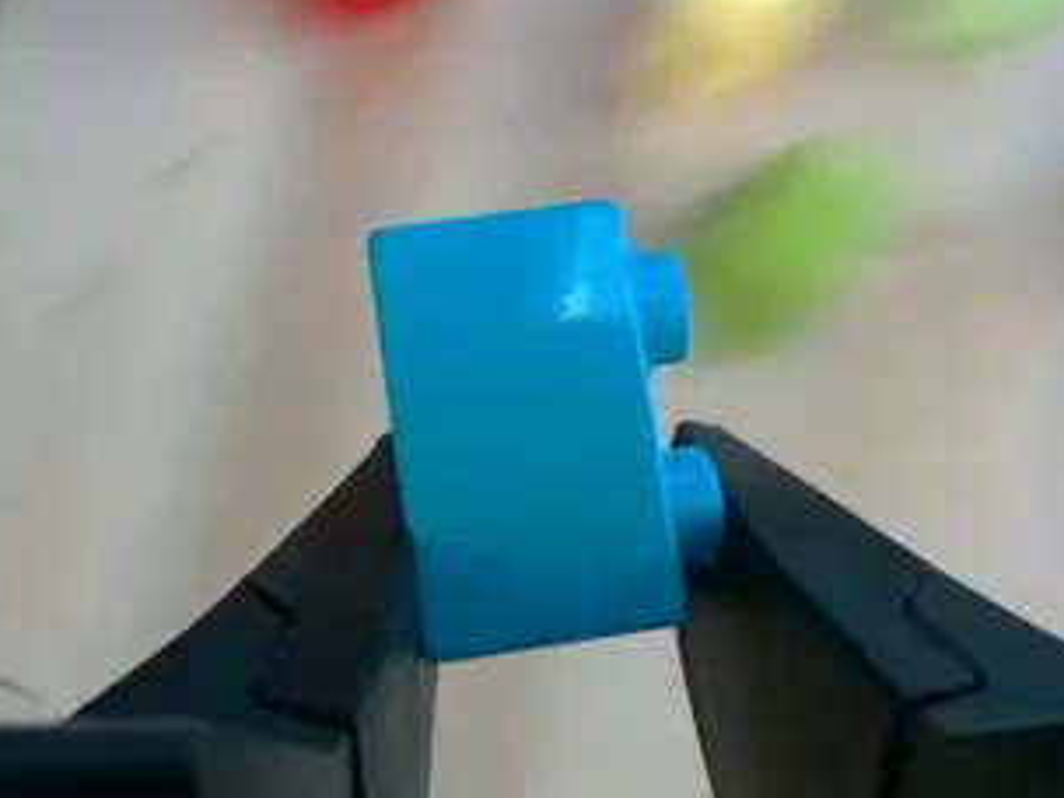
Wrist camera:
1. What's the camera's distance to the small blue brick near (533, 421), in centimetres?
8.5
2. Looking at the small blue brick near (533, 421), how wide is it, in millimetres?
20
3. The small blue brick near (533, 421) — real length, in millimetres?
32
